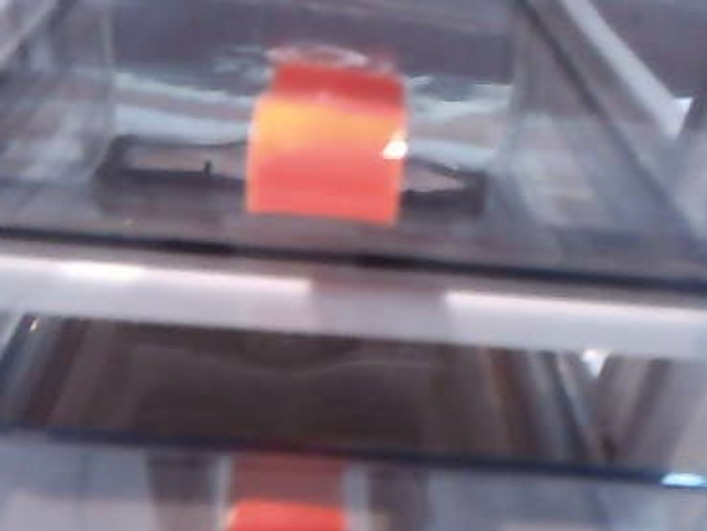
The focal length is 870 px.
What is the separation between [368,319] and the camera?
0.334 ft

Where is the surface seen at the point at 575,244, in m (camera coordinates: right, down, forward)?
(0.026, -0.002, 0.102)

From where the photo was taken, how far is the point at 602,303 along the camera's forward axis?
0.339ft

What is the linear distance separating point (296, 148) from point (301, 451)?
1.47 inches

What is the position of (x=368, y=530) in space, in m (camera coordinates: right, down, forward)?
(0.002, 0.034, 0.110)

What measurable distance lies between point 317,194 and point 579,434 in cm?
7.7

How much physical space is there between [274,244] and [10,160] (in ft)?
0.102

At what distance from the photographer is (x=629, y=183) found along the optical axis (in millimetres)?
103

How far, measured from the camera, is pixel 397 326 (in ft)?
0.336

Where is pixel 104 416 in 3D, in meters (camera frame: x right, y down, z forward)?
(-0.040, 0.024, 0.140)

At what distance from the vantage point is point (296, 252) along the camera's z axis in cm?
10.1

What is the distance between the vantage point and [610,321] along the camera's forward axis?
0.104m

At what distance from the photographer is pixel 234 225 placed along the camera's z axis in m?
0.099

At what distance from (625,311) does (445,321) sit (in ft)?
0.071

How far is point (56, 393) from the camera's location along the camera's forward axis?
0.139 meters

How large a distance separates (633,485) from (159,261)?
0.063m

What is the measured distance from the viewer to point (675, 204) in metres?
0.103
